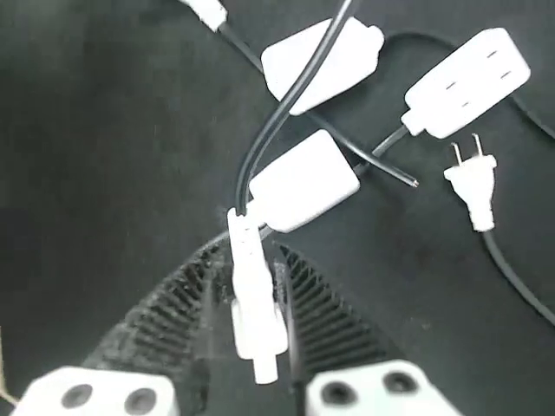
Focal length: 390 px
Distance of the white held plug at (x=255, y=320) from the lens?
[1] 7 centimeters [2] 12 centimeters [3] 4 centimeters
2
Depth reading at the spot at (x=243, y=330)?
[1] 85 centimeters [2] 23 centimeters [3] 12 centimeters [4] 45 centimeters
3
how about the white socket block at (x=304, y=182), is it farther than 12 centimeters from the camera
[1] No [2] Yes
2
